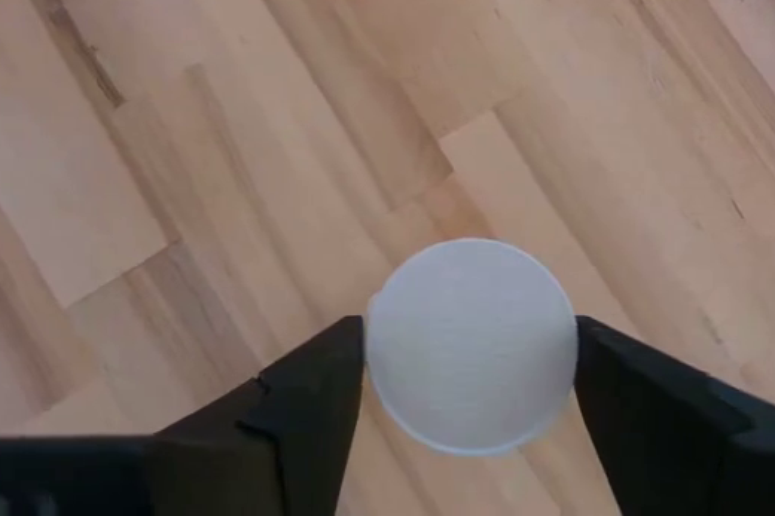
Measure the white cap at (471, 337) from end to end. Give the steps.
Physical size ≈ 4.4 cm
Edges: (471, 240), (471, 454)
Size in the image = 454 - 240 = 214 px
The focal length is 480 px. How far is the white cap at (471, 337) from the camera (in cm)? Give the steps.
Depth = focal length · physical size / size in the image = 480 · 4.4 / 214 = 9.9 cm
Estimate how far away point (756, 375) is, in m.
0.169
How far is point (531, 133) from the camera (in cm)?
17.2
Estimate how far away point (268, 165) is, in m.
0.168
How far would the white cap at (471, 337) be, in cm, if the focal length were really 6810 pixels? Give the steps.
Depth = focal length · physical size / size in the image = 6810 · 4.4 / 214 = 140.0 cm
